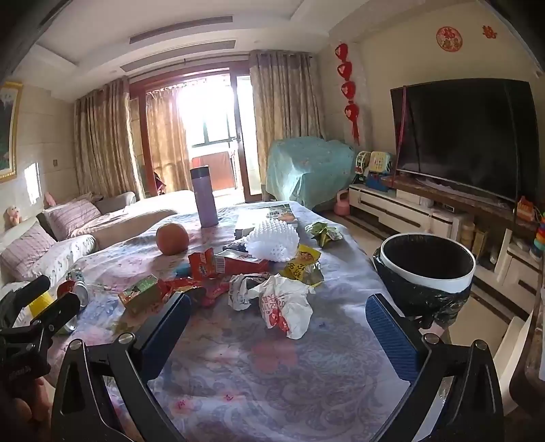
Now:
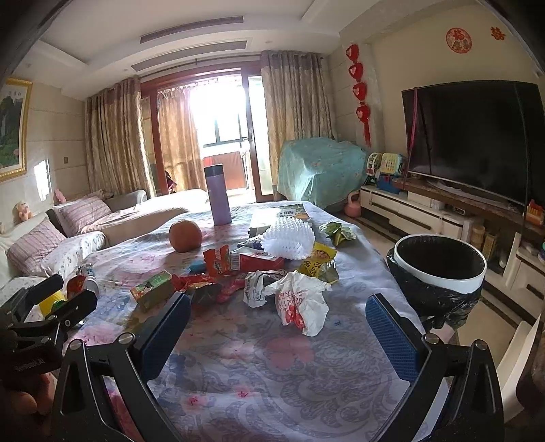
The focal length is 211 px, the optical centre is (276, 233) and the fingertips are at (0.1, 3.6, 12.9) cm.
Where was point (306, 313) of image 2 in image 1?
[289, 316]
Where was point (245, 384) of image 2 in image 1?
[230, 388]
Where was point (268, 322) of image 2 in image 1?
[252, 325]
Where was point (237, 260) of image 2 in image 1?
[222, 263]
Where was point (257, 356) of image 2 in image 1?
[241, 360]
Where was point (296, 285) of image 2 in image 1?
[279, 288]
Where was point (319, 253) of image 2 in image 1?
[303, 255]
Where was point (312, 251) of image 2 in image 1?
[296, 253]
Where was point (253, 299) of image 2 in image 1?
[237, 303]
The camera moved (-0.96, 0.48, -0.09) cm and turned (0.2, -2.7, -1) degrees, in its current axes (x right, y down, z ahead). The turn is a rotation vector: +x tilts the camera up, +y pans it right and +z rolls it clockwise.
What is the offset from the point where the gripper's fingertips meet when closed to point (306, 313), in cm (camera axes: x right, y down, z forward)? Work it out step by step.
In image 1: (289, 316)
Lens distortion: small
With the camera's turn undone = (289, 316) rotated by (-0.2, 2.7, 1) degrees = (298, 317)
Disparity in x = 298 − 306 = -8 px, too small to triangulate
Depth ≈ 21.7 cm
Right of the camera ≈ 3.3 cm
Down from the camera ≈ 8.7 cm
From the fingertips = (right, down, depth) − fingertips = (3.3, 8.7, 21.7) − (0.1, 3.6, 12.9) = (3.2, 5.1, 8.8) cm
Would closing now pinch that exact spot? no
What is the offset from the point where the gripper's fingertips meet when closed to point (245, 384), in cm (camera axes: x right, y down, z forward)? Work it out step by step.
In image 1: (230, 388)
Lens distortion: too large to triangulate
Depth ≈ 16.0 cm
Right of the camera ≈ -2.9 cm
Down from the camera ≈ 14.3 cm
From the fingertips = (right, down, depth) − fingertips = (-2.9, 14.3, 16.0) − (0.1, 3.6, 12.9) = (-3.0, 10.7, 3.1) cm
Would closing now pinch that exact spot? no
